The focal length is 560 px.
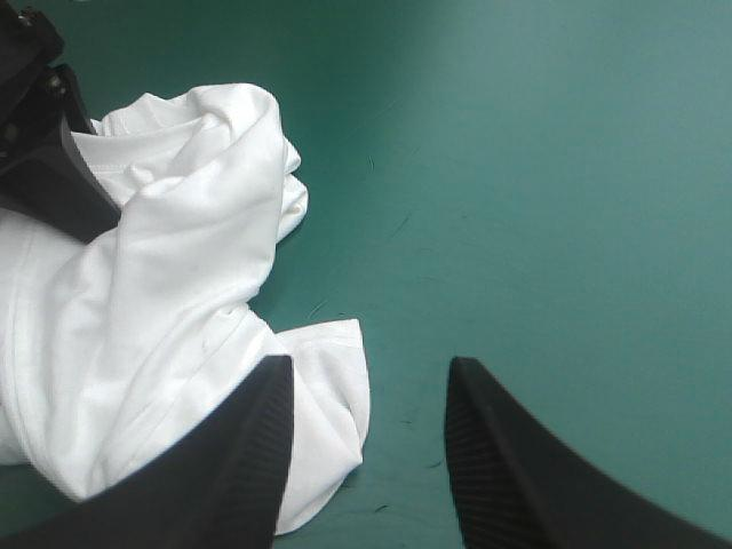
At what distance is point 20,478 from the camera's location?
0.25m

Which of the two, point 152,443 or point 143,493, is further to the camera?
point 152,443

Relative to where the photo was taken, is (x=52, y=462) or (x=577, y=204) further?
(x=577, y=204)

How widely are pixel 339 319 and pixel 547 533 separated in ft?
0.81

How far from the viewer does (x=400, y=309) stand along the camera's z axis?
315 mm

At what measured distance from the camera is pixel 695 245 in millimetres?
362

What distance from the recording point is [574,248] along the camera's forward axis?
35.2cm

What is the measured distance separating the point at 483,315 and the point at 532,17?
31.5 centimetres

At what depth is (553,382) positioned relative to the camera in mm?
298

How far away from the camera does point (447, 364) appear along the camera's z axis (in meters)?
0.30

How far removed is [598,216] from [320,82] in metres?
0.22

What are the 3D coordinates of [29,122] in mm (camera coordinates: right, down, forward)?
(-143, -53, 243)

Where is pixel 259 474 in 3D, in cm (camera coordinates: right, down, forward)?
(-1.7, 3.5, 8.9)

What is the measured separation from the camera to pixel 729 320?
330 mm

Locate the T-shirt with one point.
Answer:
(172,263)

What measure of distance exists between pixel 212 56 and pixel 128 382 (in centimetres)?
27.3

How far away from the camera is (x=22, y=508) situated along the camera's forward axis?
24.5cm

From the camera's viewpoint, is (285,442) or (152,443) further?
(152,443)
